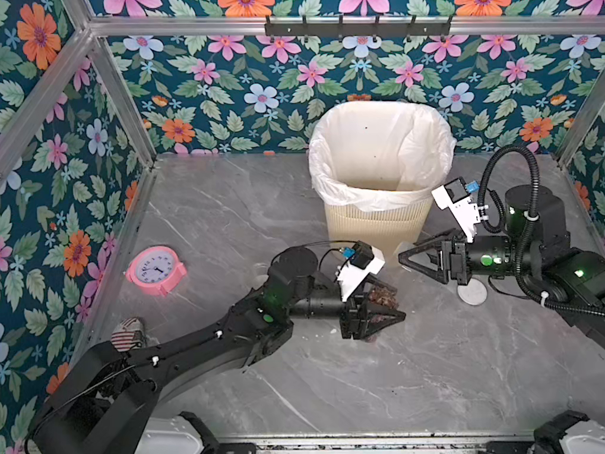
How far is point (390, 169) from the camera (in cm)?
100.6
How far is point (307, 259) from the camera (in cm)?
63.2
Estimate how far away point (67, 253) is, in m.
0.92
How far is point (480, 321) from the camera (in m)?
0.92
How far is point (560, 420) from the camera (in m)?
0.68
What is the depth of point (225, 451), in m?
0.77
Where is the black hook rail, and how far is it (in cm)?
(303, 28), 93.5 cm
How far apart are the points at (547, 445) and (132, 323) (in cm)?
78.1
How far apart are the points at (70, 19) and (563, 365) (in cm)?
123.5
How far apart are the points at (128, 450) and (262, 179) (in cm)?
79.3
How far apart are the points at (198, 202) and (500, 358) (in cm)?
79.9
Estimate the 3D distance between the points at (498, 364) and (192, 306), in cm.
65.0
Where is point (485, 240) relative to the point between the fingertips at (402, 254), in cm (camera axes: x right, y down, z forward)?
10.7, -2.6, -6.1
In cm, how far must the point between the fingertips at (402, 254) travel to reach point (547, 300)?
21.4
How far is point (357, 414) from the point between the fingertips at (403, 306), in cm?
25.6
